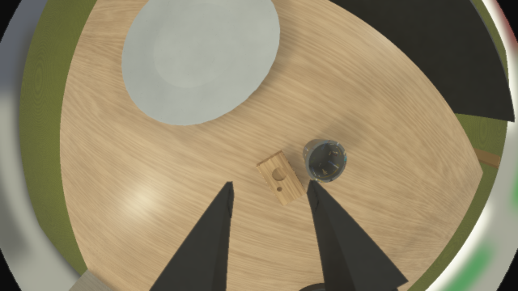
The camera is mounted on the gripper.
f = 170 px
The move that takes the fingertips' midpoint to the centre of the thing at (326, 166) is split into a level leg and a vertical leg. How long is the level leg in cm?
6.7
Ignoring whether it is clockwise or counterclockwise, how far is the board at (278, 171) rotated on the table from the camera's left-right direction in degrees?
58
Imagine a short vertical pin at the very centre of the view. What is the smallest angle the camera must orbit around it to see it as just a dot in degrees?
12
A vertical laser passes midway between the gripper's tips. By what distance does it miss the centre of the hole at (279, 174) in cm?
3.2
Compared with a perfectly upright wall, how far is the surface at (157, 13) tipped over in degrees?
64
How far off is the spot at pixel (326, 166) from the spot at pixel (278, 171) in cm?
6.5
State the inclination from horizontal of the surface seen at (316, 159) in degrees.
0
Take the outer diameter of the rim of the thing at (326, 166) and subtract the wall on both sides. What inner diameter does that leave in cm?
4.5
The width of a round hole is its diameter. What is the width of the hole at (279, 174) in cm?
1.9
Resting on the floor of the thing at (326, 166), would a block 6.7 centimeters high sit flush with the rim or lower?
No.
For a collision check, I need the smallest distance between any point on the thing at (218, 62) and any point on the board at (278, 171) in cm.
7.6
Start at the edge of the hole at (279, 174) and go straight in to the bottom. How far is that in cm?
0.6
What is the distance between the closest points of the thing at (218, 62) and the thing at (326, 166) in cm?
9.0
